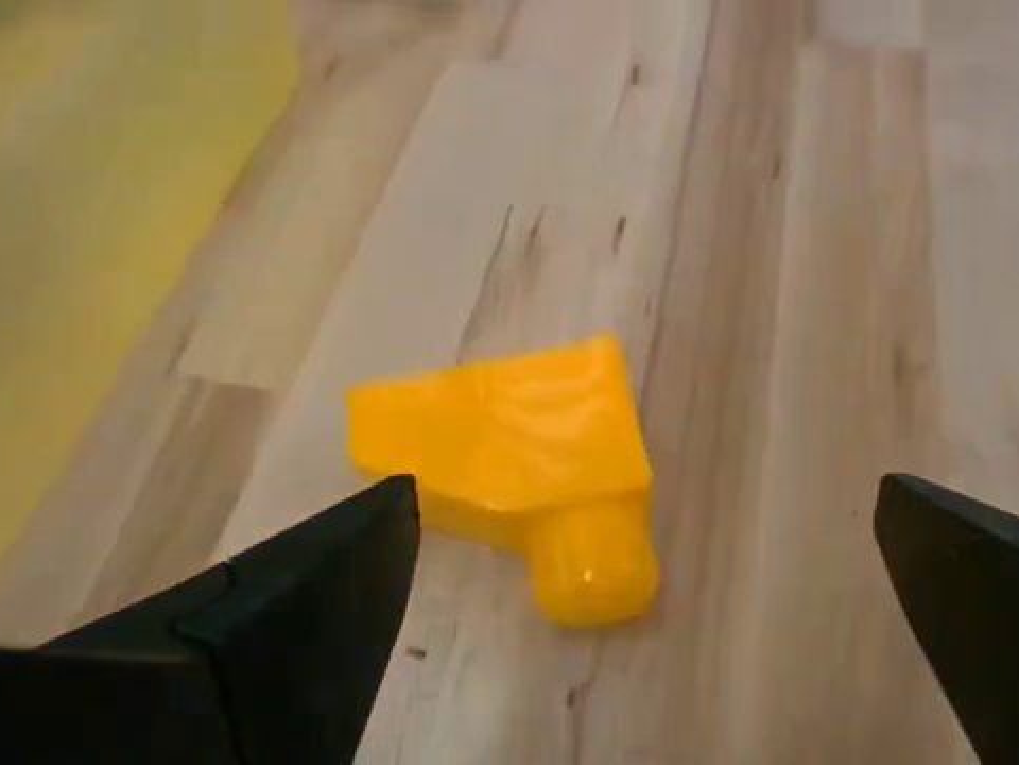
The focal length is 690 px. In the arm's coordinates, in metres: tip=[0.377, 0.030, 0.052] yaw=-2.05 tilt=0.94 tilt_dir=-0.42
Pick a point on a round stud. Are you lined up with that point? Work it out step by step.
Round stud: pixel (593, 568)
Spot straight below the gripper: (661, 591)
Error right in the picture: about -0.013 m
Error up in the picture: about 0.002 m
Picture right, in the arm's axes = (cos(yaw), sin(yaw)) = (cos(-2.05), sin(-2.05)) = (-0.461, -0.887)
Picture up, in the arm's axes = (-sin(yaw), cos(yaw)) = (0.887, -0.461)
Move = error right * picture right + error up * picture up = -0.013 * (-0.461, -0.887) + 0.002 * (0.887, -0.461) = (0.008, 0.011) m
Goal = tip + move = (0.377, 0.030) + (0.008, 0.011) = (0.385, 0.041) m
Distance to move = sqrt(0.008^2 + 0.011^2) = 0.014 m
Lined up (within 0.02 m)? 0.014 < 0.02, so yes
